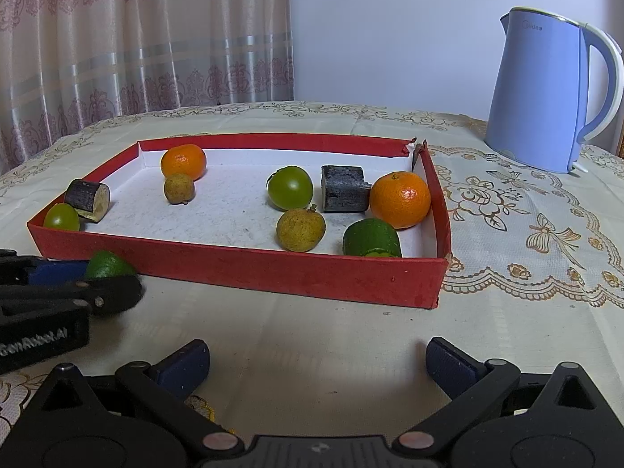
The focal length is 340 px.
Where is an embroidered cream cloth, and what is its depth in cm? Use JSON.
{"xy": [563, 268], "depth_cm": 20.6}
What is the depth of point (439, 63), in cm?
91.3
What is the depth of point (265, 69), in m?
1.198
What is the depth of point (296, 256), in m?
0.165
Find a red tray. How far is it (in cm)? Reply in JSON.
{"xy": [380, 280], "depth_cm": 17.1}
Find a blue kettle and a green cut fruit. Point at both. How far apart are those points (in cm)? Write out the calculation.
Blue kettle: pixel (539, 107), depth ≈ 34.6 cm
Green cut fruit: pixel (372, 236), depth ≈ 18.2 cm
Gap across the image ≈ 33.4 cm
Depth gap = 34.6 - 18.2 = 16.4 cm
Straight-line distance = √(gap across the image² + depth gap²) = √(33.4² + 16.4²) = 37.2 cm
